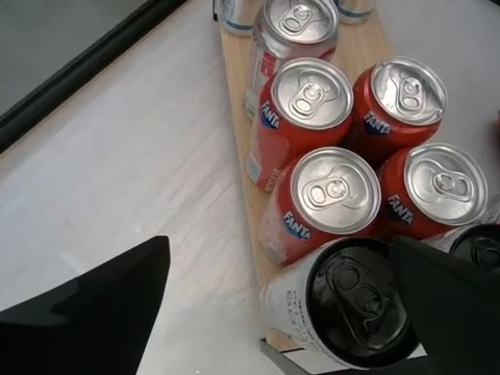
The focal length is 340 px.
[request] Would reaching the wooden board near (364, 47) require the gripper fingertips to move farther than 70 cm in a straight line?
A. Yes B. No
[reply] B
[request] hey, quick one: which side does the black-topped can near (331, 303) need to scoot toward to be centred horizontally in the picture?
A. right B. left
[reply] B
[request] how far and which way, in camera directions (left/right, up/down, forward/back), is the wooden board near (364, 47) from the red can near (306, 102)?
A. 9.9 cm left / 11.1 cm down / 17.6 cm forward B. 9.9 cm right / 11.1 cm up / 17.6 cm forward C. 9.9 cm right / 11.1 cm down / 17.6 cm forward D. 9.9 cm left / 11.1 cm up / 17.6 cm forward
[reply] B
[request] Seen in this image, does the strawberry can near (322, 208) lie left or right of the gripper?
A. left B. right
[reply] B
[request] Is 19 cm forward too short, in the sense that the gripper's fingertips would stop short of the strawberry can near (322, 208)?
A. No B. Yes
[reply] A
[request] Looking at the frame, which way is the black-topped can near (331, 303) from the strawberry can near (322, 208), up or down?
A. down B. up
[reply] A
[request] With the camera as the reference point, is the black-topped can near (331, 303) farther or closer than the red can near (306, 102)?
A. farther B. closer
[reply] B
